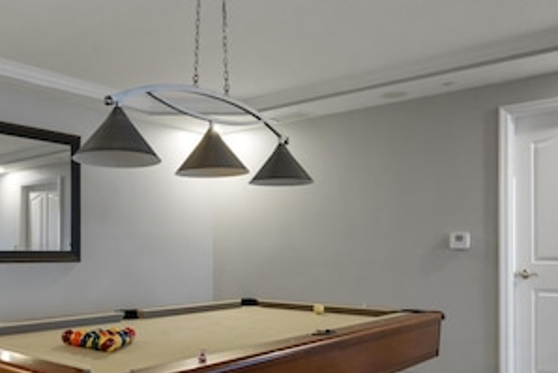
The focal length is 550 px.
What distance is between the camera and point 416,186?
14.9 feet

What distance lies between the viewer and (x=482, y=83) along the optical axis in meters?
4.32

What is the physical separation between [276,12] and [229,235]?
8.91 feet

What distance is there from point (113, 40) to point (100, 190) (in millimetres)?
1437

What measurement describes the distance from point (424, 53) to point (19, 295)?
319cm

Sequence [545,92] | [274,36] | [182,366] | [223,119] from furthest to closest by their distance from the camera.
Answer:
[223,119] → [545,92] → [274,36] → [182,366]

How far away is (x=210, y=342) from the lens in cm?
211

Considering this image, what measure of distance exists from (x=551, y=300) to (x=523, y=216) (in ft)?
1.97

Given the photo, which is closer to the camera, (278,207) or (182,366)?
(182,366)

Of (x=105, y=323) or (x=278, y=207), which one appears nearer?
(x=105, y=323)

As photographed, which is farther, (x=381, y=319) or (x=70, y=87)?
(x=70, y=87)

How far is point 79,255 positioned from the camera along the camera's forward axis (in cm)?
406

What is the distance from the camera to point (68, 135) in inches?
161

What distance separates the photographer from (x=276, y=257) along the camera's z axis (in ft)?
16.7

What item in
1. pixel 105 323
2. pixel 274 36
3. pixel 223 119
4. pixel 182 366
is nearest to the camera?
pixel 182 366

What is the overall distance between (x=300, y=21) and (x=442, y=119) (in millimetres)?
1690

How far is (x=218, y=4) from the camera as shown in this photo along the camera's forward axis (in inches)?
117

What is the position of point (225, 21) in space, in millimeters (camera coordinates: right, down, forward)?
(-322, -899, 3180)

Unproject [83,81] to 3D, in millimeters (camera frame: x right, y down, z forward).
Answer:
(-1466, -777, 4016)

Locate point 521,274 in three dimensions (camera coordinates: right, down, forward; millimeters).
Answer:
(1640, 642, 4199)

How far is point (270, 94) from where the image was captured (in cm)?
472

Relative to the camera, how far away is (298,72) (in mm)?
4167

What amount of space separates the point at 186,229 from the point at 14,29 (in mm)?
2574
